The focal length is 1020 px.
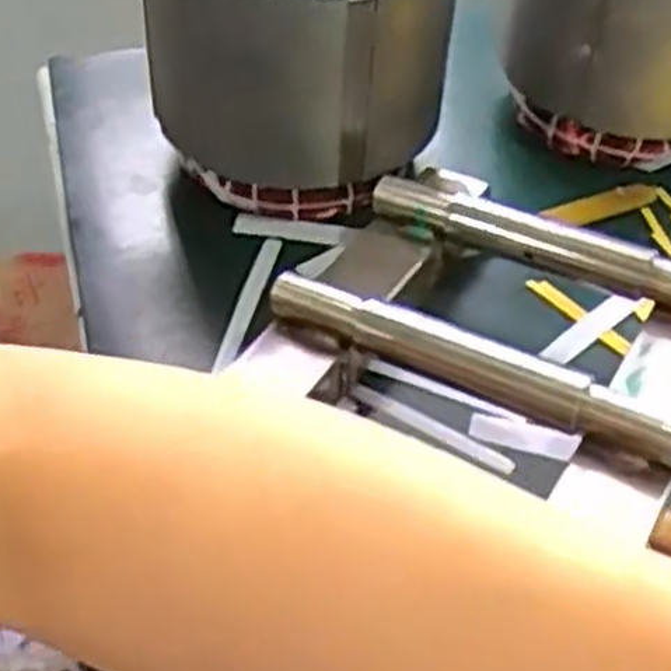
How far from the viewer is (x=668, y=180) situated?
0.59m

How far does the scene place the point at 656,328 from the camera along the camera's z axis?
0.44 m

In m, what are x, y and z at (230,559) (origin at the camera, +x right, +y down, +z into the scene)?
(-0.021, 0.044, 0.200)

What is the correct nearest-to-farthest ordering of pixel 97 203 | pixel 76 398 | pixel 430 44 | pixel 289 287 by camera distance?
1. pixel 76 398
2. pixel 289 287
3. pixel 430 44
4. pixel 97 203

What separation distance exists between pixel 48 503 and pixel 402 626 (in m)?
0.07

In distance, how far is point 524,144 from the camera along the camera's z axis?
0.61 meters

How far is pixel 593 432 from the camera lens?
38.9cm

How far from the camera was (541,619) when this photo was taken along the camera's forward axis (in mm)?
184

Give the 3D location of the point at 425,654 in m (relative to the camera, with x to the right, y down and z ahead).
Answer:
(0.017, 0.061, 0.195)

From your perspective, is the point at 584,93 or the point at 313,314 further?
the point at 584,93

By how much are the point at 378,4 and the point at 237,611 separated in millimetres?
325

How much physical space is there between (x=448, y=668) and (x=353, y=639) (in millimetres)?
19

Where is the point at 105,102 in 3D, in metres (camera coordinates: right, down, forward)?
(-0.144, -0.146, 0.643)

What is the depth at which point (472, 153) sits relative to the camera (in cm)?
62.4

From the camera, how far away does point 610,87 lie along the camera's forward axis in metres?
0.56

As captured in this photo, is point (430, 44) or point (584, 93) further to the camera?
point (584, 93)

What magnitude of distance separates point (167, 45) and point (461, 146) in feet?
0.67

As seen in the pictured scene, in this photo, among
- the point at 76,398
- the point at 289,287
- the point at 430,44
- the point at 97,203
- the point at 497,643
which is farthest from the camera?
the point at 97,203

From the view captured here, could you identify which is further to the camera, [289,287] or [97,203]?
[97,203]

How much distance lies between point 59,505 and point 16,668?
539 millimetres

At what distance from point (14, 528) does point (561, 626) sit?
107 millimetres

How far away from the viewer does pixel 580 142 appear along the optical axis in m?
0.59

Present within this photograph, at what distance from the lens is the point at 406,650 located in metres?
0.20
